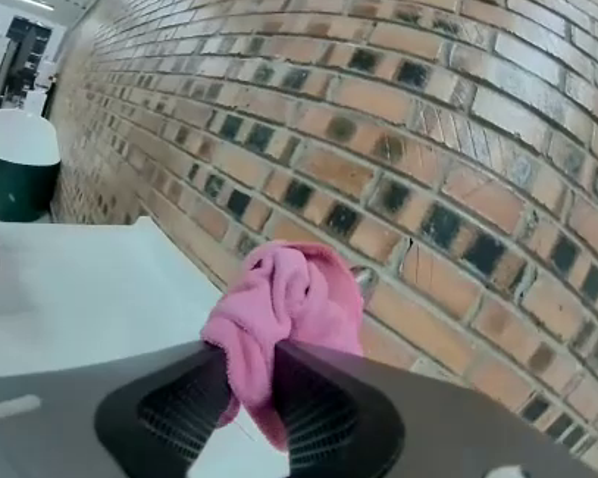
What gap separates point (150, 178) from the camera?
0.502 m

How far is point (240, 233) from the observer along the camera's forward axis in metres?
0.391

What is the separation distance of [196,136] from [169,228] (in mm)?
229

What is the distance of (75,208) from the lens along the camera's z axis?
821 millimetres

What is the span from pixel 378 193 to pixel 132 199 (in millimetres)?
654

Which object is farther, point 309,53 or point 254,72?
point 254,72

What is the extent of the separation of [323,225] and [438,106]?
0.236 m

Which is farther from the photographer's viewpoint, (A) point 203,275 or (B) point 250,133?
(A) point 203,275

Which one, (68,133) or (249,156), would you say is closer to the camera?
(249,156)

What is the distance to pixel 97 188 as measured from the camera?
0.673 meters

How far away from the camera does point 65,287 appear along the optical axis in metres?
0.252

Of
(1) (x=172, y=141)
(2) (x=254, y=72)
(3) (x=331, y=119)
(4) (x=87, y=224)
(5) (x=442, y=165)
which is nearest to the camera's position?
(5) (x=442, y=165)

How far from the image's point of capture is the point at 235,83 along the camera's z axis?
0.388m

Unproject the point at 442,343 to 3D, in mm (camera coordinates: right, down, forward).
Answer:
(200, 139, 272)

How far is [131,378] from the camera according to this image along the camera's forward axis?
0.052m

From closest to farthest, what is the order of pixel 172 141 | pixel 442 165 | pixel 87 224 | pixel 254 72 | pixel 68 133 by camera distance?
pixel 442 165 → pixel 254 72 → pixel 172 141 → pixel 87 224 → pixel 68 133

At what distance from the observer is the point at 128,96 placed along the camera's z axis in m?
0.579

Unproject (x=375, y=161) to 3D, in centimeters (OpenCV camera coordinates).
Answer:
(10.9, -10.7, 30.2)

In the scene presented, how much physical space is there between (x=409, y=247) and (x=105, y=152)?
104.9 centimetres

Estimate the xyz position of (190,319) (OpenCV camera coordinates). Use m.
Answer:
(-0.192, 0.150, 0.358)

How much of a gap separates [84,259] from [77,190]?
967 mm

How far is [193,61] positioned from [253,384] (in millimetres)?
684

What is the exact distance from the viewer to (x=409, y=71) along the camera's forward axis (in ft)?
0.897
